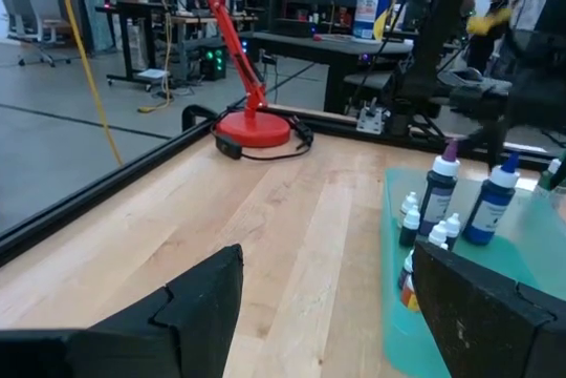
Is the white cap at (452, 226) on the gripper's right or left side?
Right.
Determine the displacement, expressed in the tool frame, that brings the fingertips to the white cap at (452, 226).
160 mm right, 103 mm down, 233 mm forward.
